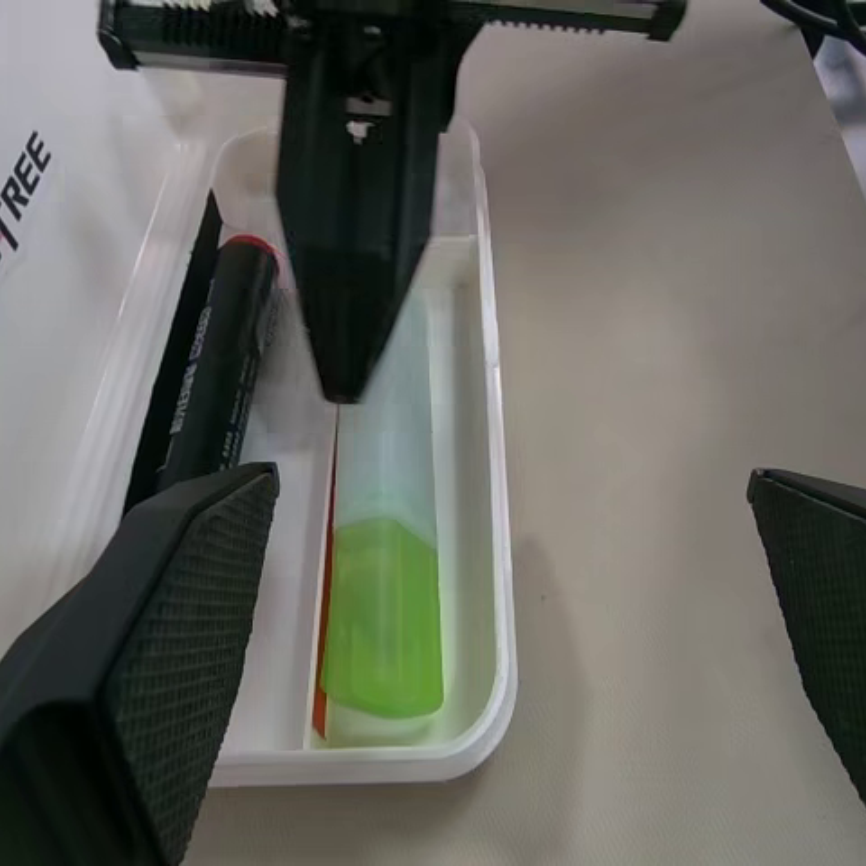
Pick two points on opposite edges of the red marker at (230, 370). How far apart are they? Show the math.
Physical size ≈ 1.4 cm
Edge pixels: (192, 360), (255, 377)
Size in the image = √((255 - 192)² + (377 - 360)²) = 65 px
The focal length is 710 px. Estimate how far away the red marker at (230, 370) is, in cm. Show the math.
Depth = focal length × physical size / size in the image = 710 × 1.4 / 65 = 15.3 cm
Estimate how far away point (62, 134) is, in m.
0.143
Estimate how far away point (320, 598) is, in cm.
13.1
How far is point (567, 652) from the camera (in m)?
0.133
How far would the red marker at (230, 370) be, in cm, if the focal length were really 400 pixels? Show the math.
Depth = focal length × physical size / size in the image = 400 × 1.4 / 65 = 8.6 cm
